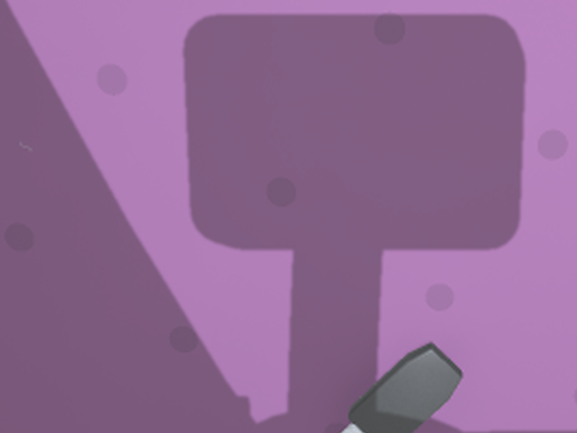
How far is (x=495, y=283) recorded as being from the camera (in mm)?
152

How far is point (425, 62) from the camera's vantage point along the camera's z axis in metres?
0.144

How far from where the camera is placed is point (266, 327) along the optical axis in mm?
167

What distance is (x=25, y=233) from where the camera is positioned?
17.4 centimetres

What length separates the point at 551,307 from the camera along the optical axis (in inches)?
5.93

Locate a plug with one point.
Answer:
(399, 401)

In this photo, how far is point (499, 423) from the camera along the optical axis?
16.0cm
